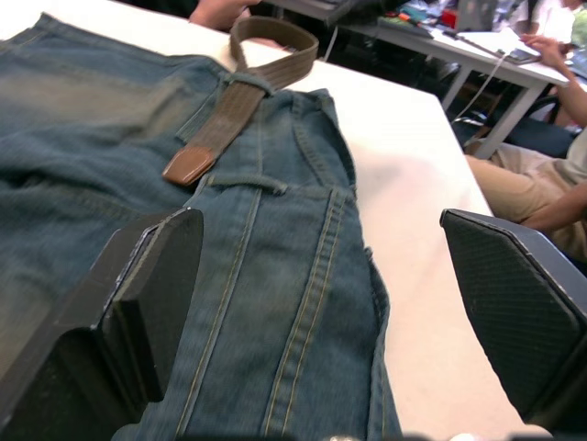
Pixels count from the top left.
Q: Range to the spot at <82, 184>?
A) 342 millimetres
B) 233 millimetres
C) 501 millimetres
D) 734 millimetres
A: B
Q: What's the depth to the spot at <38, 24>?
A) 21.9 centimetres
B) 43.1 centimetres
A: B
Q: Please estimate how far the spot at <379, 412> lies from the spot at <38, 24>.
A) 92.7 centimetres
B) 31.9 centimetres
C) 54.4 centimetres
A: C
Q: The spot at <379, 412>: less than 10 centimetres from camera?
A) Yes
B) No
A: B
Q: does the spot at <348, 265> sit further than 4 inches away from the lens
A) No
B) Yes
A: B
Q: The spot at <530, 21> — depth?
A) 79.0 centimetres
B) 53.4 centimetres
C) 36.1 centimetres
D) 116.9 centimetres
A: D
